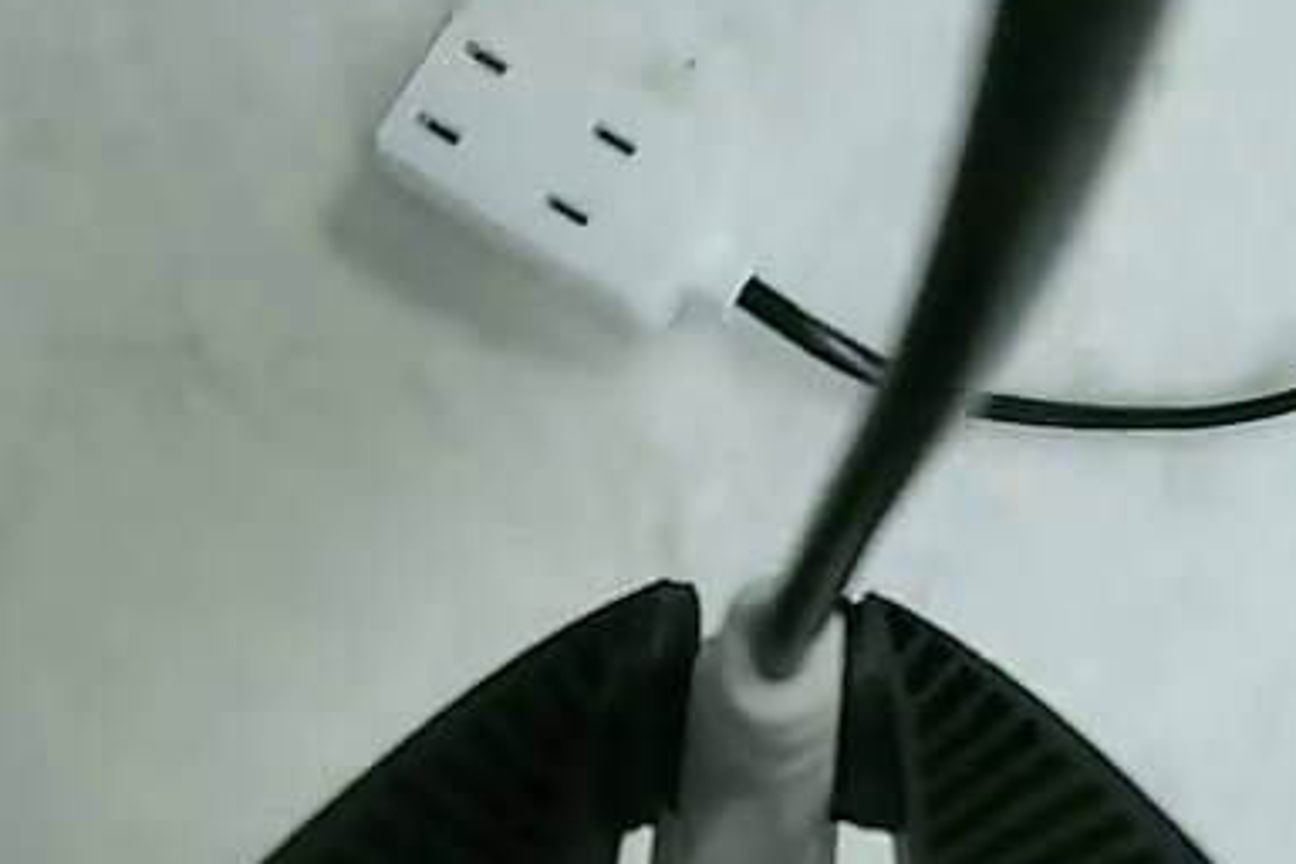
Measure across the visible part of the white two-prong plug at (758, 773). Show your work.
True size: about 1.2 cm
Endpoints: (686, 759), (831, 788)
Size in the image = sqrt((831 - 686)^2 + (788 - 759)^2) = 148 px
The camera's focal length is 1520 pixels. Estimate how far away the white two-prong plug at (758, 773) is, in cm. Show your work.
Depth = focal length * true size / size in the image = 1520 * 1.2 / 148 = 12.3 cm
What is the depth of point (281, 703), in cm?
22.0
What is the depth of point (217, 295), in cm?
22.7
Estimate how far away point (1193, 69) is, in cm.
22.9
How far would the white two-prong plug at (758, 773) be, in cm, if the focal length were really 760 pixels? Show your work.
Depth = focal length * true size / size in the image = 760 * 1.2 / 148 = 6.2 cm
